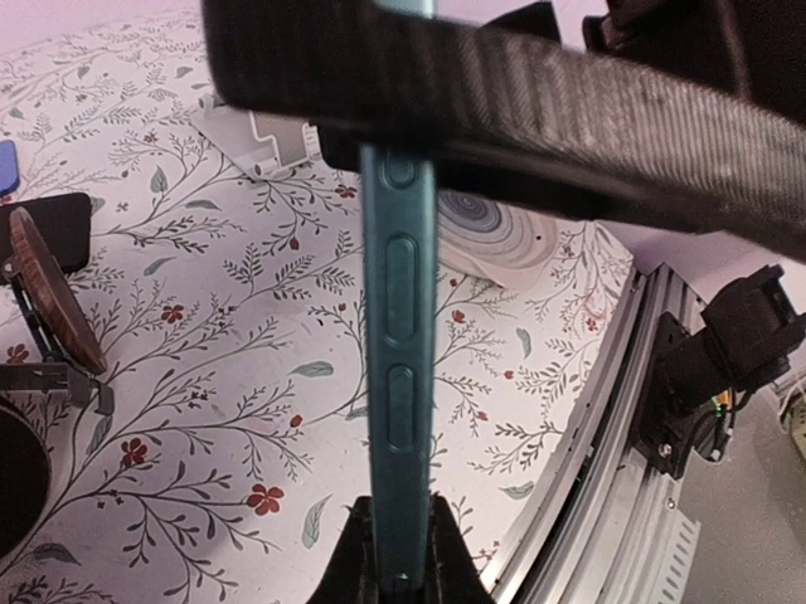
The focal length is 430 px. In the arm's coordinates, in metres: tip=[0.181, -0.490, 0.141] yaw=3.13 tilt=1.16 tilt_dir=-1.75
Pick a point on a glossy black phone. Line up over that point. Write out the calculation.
Glossy black phone: pixel (63, 217)
Going straight down, the gripper lands at: (305, 549)
Error right in the picture ≈ -0.204 m
Error up in the picture ≈ 0.170 m
Picture right, in the arm's axes = (cos(yaw), sin(yaw)) = (cos(3.13), sin(3.13)) = (-1.000, 0.012)
Picture up, in the arm's axes = (-sin(yaw), cos(yaw)) = (-0.012, -1.000)
Move = error right × picture right + error up × picture up = -0.204 × (-1.000, 0.012) + 0.170 × (-0.012, -1.000) = (0.202, -0.172) m
Goal = tip + move = (0.181, -0.490) + (0.202, -0.172) = (0.383, -0.662) m
Distance to move = √(0.202² + (-0.172)²) = 0.265 m
Lined up before moving (within 0.02 m)? 0.265 ≥ 0.02, so no
